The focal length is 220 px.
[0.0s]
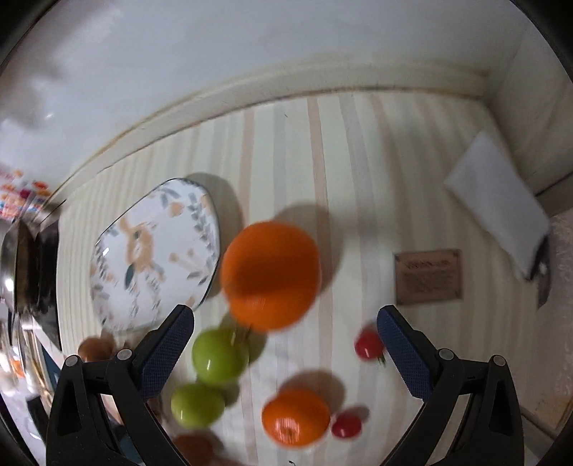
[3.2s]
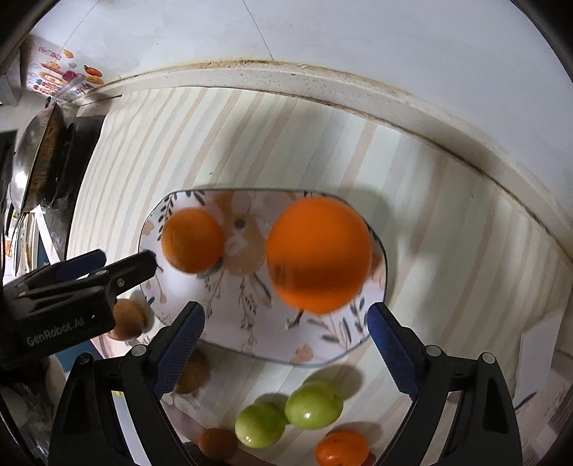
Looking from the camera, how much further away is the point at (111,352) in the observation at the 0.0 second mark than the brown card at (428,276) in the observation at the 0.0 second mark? 8.1 centimeters.
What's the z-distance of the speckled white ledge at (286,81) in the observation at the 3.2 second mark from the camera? 20.6 centimeters.
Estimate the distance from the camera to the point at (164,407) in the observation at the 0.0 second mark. 21.4 centimeters.
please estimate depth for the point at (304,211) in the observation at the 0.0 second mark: 20.7 centimeters.
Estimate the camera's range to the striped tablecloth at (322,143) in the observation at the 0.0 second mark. 21.4 centimeters.
